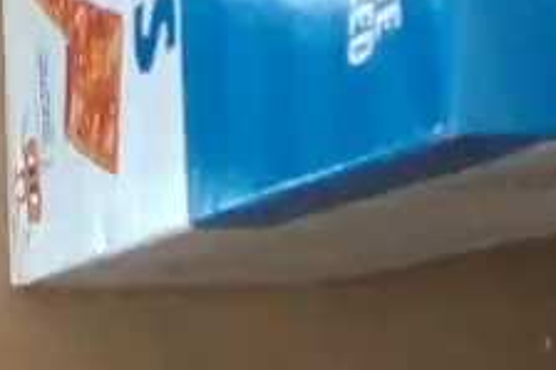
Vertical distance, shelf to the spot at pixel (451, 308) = 0 mm.
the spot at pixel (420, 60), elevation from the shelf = 204 mm.
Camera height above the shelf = 331 mm.
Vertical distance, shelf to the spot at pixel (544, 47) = 213 mm.
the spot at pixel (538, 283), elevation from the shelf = 0 mm.
